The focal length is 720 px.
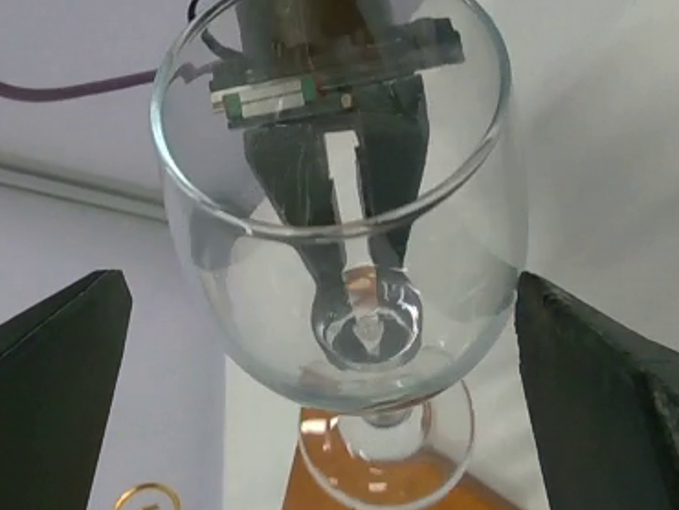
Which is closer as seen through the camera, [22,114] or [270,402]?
[270,402]

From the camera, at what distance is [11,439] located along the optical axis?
0.317ft

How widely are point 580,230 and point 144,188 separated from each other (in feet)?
1.88

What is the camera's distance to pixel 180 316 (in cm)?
78.6

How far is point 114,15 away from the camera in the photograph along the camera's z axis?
23.64 inches

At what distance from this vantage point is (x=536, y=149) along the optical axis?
38.0cm

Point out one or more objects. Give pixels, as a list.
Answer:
- bowl [340, 186]

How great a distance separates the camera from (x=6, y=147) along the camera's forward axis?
2.407 feet

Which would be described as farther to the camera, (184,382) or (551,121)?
(184,382)

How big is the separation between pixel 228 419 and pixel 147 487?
10.1 centimetres

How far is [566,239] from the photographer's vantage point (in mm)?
348

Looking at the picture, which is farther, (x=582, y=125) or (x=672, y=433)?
(x=582, y=125)

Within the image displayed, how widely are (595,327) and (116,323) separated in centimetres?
8.9

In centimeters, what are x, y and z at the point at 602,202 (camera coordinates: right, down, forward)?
(12.0, -2.4, 33.1)

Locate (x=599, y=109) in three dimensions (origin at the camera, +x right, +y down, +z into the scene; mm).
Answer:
(125, -70, 345)

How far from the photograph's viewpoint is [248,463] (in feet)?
2.10

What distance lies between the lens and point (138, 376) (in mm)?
733

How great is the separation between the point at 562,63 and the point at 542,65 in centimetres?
1.7
